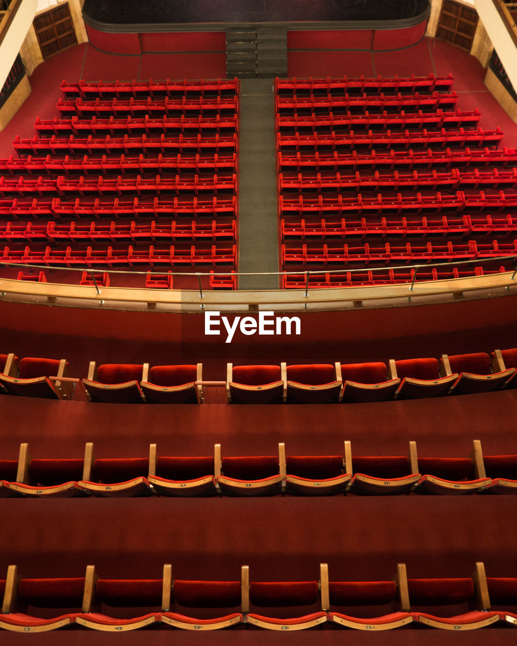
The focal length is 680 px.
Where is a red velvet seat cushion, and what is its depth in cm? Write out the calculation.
Pixel: (207, 593)
Opposite edges: (172, 592), (240, 594)
Size in pixels = √((240 - 172)² + (594 - 592)²) = 68 px
Actual size ≈ 46.3 cm
Depth = focal length · actual size / size in pixels = 680 · 46.3 / 68 = 463.0 cm
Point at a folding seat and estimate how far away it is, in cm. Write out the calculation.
Pixel: (451, 602)
Opposite edges: (408, 596), (498, 613)
Size in pixels = √((498 - 408)² + (613 - 596)²) = 92 px
Actual size ≈ 62.3 cm
Depth = focal length · actual size / size in pixels = 680 · 62.3 / 92 = 460.5 cm
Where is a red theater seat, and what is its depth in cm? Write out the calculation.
Pixel: (366, 602)
Opposite edges: (321, 595), (410, 613)
Size in pixels = √((410 - 321)² + (613 - 595)²) = 91 px
Actual size ≈ 62.0 cm
Depth = focal length · actual size / size in pixels = 680 · 62.0 / 91 = 463.3 cm
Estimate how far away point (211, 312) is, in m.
6.249
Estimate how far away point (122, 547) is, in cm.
502.3
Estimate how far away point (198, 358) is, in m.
6.551
